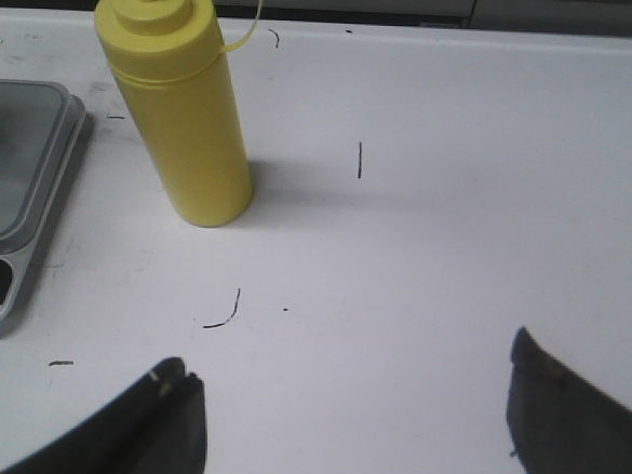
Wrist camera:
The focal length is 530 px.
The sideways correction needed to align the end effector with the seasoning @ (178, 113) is 0.096 m left.
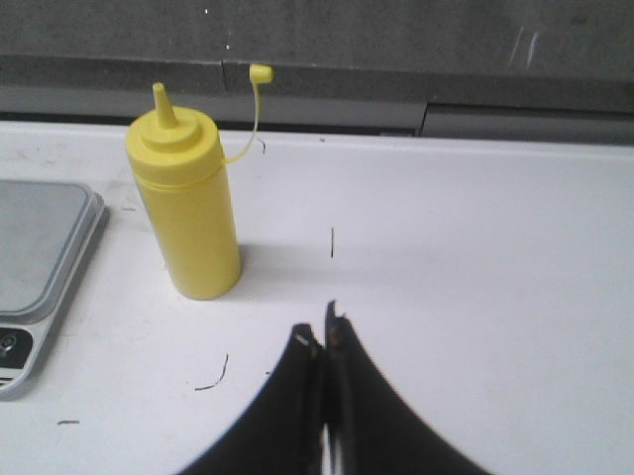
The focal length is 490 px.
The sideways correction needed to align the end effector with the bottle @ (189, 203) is 0.089 m left.
